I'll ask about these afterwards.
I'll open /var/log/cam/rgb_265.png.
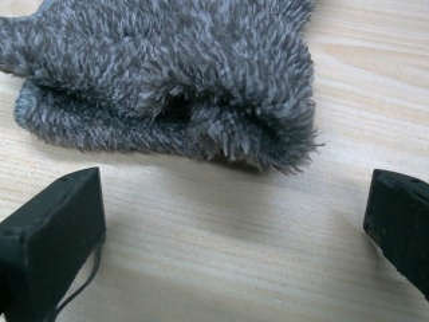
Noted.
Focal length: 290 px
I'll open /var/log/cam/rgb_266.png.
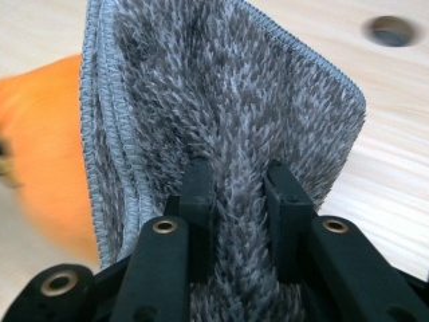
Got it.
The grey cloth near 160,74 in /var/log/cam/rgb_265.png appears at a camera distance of 9 centimetres.
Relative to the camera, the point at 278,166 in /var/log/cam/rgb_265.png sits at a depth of 9 centimetres.
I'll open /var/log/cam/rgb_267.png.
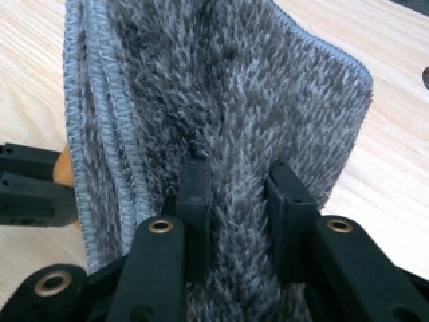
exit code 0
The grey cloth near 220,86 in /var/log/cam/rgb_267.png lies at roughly 9 centimetres from the camera.
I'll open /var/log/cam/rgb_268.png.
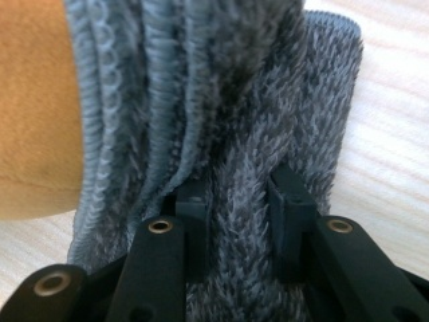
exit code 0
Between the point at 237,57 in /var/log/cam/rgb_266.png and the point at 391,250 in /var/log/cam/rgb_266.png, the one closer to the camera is the point at 237,57 in /var/log/cam/rgb_266.png.
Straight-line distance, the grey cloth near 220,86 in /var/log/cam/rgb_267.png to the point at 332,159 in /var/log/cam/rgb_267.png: 7 centimetres.
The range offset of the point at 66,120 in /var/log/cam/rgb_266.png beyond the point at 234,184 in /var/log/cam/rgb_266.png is 3 centimetres.
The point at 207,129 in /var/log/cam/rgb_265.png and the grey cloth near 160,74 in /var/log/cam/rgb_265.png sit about 2 centimetres from each other.
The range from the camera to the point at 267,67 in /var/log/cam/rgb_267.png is 9 centimetres.
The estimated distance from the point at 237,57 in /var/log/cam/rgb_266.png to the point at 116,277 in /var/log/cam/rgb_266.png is 8 centimetres.
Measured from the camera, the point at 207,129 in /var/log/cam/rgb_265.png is 9 centimetres away.
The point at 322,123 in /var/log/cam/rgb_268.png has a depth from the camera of 10 centimetres.
